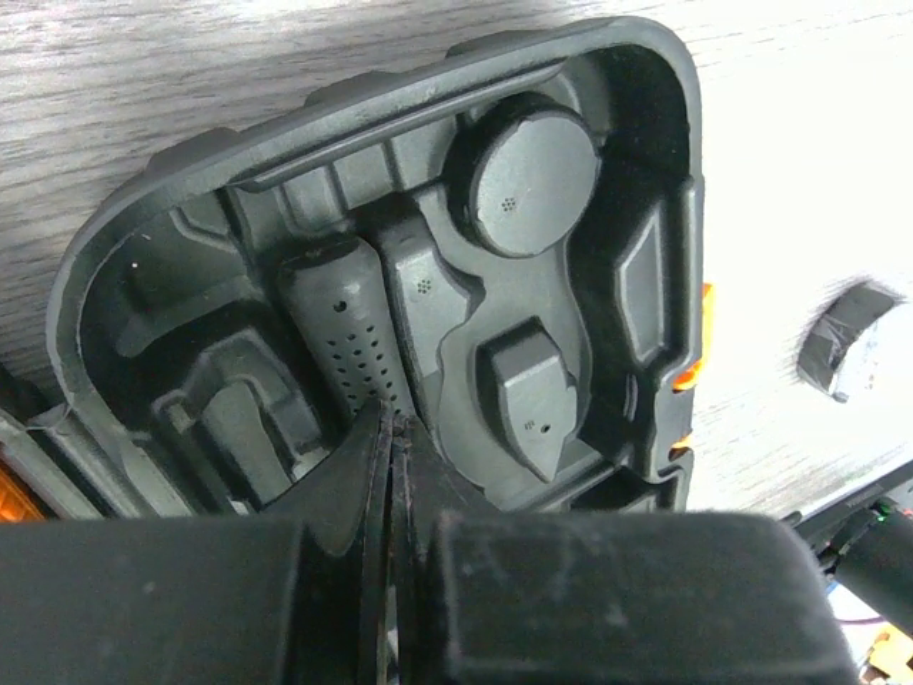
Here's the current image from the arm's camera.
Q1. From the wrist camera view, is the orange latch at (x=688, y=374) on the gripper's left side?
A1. No.

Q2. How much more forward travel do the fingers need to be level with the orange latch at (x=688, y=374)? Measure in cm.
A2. Roughly 3.1 centimeters ahead of the tips.

